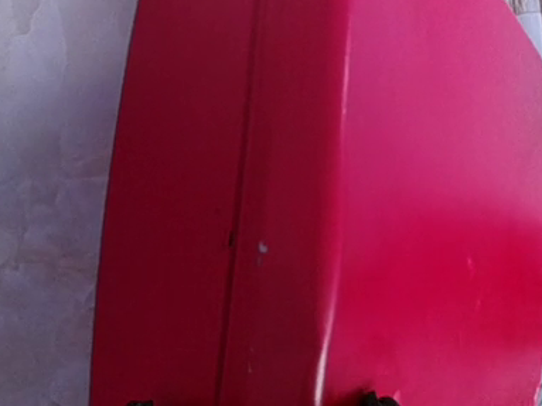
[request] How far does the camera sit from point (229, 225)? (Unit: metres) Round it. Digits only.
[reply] 0.09
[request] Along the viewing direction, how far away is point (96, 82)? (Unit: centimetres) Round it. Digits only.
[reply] 12
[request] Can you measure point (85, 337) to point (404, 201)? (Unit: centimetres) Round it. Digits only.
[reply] 9
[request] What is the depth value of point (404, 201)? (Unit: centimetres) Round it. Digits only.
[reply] 10
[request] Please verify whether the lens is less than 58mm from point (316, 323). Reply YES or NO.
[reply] NO
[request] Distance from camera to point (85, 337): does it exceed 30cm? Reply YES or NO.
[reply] NO
